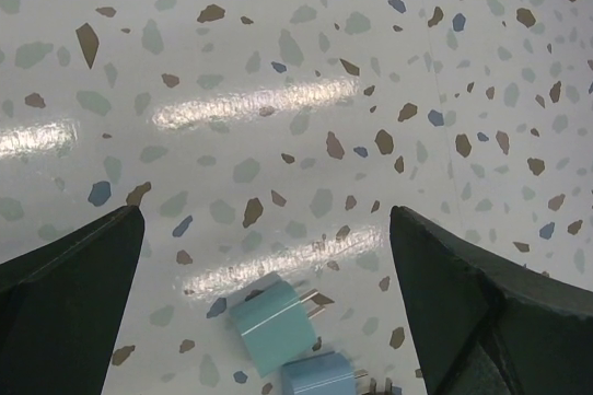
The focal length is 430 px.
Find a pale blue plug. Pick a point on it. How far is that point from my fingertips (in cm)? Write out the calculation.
Where the fingertips would meet: at (264, 215), depth ~ 14.8 cm
Pale blue plug: at (272, 322), depth ~ 25.9 cm
Forward = object depth - fingertip depth = 25.9 - 14.8 = 11.1 cm
Right of the fingertips ~ -0.1 cm
Down from the fingertips ~ 8.4 cm
Total distance = sqrt(forward**2 + right**2 + down**2) = sqrt(11.1**2 + (-0.1)**2 + 8.4**2) = 13.9 cm
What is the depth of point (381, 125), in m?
0.317
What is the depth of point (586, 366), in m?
0.054
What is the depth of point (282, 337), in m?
0.260
